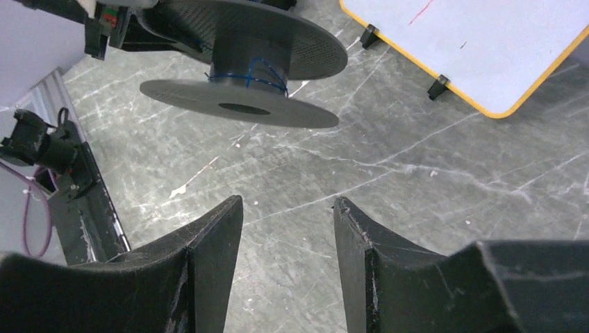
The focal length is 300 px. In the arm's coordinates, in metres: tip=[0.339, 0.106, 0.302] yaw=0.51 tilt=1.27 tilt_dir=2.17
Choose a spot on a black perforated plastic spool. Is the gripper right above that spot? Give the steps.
Black perforated plastic spool: pixel (209, 20)
Where the gripper would land: (356, 257)
Offset right in the picture ≈ -0.080 m
Offset up in the picture ≈ 0.170 m
Picture right, in the arm's axes = (cos(yaw), sin(yaw)) = (cos(0.51), sin(0.51)) = (0.873, 0.488)
Picture up, in the arm's axes = (-sin(yaw), cos(yaw)) = (-0.488, 0.873)
Move = offset right · picture right + offset up · picture up = -0.080 · (0.873, 0.488) + 0.170 · (-0.488, 0.873) = (-0.153, 0.109) m
Target = tip + move = (0.339, 0.106) + (-0.153, 0.109) = (0.186, 0.215) m
Distance to move = √((-0.153)² + 0.109²) = 0.188 m
Lined up (within 0.02 m)? 0.188 ≥ 0.02, so no
